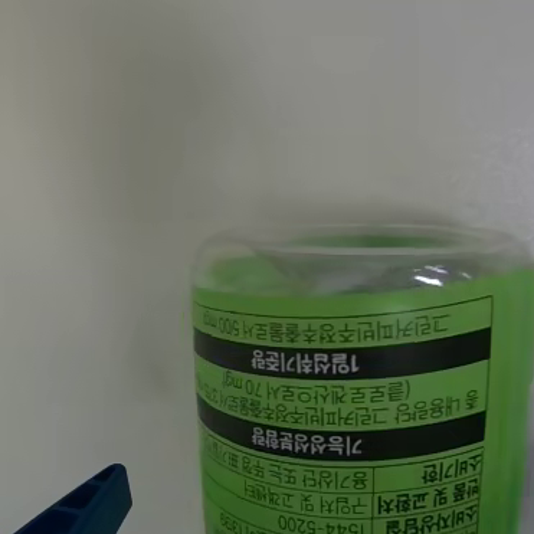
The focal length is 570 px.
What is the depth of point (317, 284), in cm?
8.0
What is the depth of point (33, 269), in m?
0.149
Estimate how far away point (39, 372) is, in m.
0.156
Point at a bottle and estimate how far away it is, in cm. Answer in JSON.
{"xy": [360, 485], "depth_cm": 8.4}
